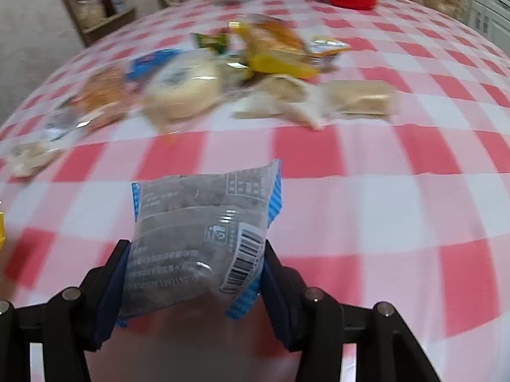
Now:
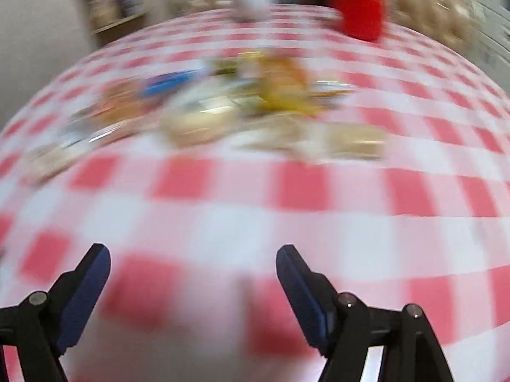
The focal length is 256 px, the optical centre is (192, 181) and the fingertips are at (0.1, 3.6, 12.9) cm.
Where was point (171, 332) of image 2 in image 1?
[166, 331]
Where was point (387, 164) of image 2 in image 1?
[397, 121]
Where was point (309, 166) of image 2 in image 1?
[310, 129]
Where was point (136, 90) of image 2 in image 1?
[121, 72]
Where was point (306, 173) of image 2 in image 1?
[308, 137]
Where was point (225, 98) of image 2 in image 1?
[214, 65]
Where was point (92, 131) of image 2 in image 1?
[77, 119]
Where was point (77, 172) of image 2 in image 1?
[62, 164]
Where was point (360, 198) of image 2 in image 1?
[372, 159]
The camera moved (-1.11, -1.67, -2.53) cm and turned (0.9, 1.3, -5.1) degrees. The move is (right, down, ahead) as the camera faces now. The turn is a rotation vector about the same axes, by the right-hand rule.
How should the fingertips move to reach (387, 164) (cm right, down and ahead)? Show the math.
In image 1: (397, 121)
Lens distortion: too large to triangulate
Estimated depth ≈ 19.3 cm
Right of the camera ≈ 18.7 cm
Down from the camera ≈ -1.6 cm
From the fingertips = (right, down, depth) - fingertips = (18.7, -1.6, 19.3) - (0.1, 3.6, 12.9) = (18.6, -5.2, 6.4) cm
Between the fingers? no
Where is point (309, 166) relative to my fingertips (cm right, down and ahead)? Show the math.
In image 1: (310, 129)
Lens distortion: too large to triangulate
Estimated depth ≈ 21.5 cm
Right of the camera ≈ 10.6 cm
Down from the camera ≈ -1.3 cm
From the fingertips = (right, down, depth) - fingertips = (10.6, -1.3, 21.5) - (0.1, 3.6, 12.9) = (10.5, -4.9, 8.6) cm
Between the fingers? no
